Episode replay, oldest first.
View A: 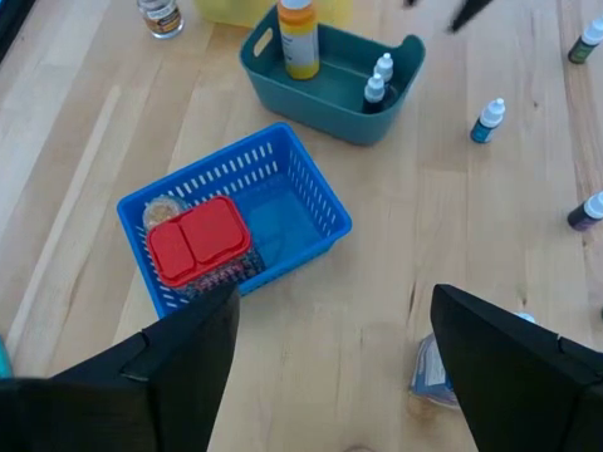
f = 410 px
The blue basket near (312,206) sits 348 millimetres from the camera.
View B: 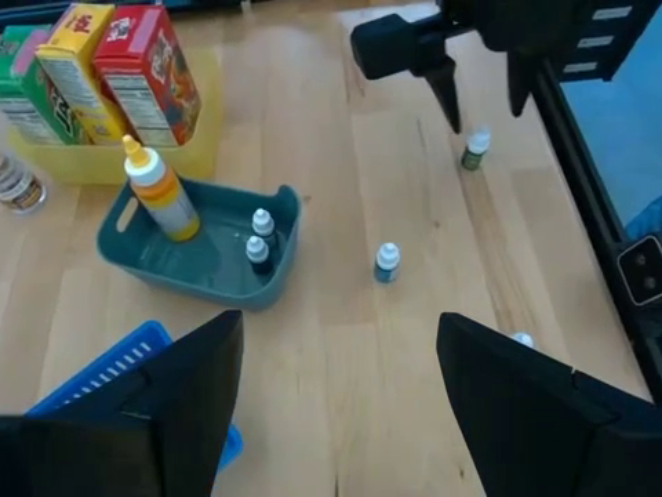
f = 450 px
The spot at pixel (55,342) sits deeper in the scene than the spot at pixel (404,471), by 50 millimetres.
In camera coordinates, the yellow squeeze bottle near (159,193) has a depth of 343 millimetres.
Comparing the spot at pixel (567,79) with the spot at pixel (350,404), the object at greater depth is the spot at pixel (567,79).
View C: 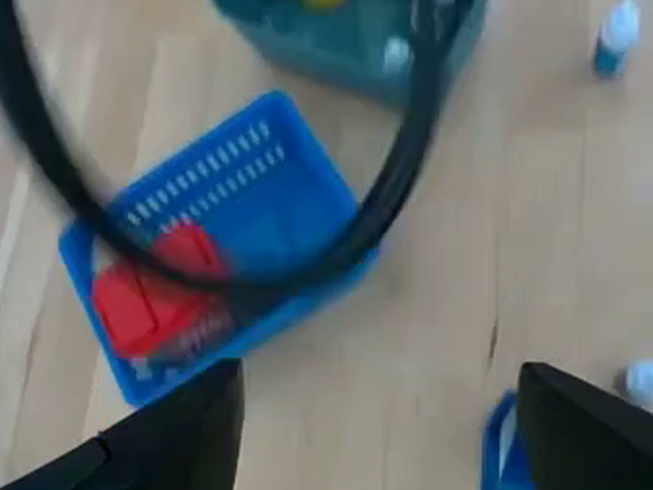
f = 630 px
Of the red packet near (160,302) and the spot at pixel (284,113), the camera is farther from the spot at pixel (284,113).
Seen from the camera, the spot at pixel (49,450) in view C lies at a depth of 379 millimetres.
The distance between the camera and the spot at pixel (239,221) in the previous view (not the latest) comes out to 409 millimetres.
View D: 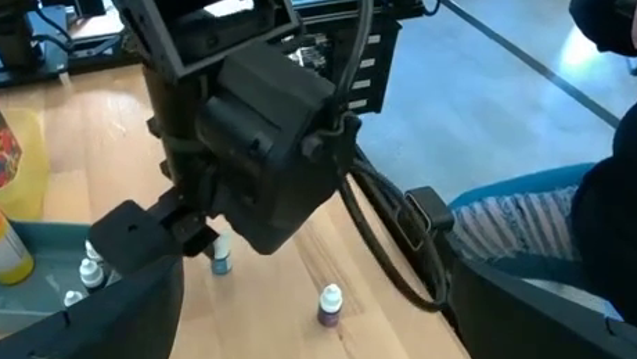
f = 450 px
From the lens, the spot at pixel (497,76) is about 2253 millimetres away.
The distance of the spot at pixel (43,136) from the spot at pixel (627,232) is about 787 millimetres.
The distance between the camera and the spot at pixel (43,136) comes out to 524 millimetres.
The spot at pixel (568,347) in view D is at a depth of 73 millimetres.
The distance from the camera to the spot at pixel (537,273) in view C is 342 millimetres.
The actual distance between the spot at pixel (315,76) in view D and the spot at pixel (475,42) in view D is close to 2524 millimetres.
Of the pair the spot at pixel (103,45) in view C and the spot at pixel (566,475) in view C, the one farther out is the spot at pixel (103,45) in view C.
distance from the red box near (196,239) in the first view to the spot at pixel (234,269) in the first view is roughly 35 millimetres
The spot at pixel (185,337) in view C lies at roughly 308 millimetres from the camera.
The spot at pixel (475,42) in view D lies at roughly 2487 millimetres from the camera.
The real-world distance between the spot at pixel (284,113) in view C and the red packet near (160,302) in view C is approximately 125 millimetres.
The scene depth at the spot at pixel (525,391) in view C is 103 millimetres.
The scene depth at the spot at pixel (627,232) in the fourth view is 656 millimetres.
